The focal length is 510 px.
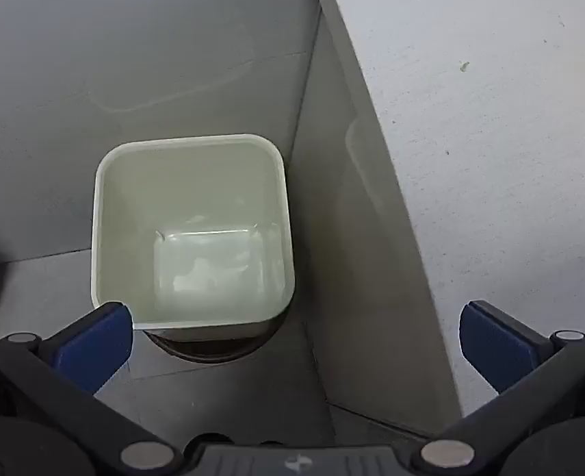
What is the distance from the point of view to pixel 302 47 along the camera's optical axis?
486mm

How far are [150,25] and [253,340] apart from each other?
0.42 meters

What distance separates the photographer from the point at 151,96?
50.7 centimetres

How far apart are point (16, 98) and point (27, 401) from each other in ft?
1.53

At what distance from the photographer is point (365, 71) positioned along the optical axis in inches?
11.82

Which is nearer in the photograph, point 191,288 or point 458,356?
point 458,356

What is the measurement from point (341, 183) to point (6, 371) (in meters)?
0.43

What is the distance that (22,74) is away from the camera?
1.344 feet

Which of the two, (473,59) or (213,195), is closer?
(473,59)

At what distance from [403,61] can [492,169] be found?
9.0 centimetres

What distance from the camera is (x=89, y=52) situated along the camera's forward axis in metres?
0.41

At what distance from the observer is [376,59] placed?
30.4 cm

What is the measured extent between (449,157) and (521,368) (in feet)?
0.68

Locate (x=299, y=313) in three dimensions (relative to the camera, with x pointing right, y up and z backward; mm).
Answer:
(13, -142, -947)

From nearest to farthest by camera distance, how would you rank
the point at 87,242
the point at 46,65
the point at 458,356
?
the point at 458,356
the point at 46,65
the point at 87,242

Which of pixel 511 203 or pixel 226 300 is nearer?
pixel 511 203

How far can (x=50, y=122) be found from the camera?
0.50 meters

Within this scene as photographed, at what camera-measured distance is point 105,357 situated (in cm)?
11.8

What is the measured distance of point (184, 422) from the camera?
3.029ft

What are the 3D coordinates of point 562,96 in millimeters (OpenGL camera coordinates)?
(194, 97, -314)

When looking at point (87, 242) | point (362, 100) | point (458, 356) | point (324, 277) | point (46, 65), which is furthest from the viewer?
point (87, 242)

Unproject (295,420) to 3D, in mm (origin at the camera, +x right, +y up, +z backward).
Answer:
(5, -355, -934)

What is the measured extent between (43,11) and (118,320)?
339mm
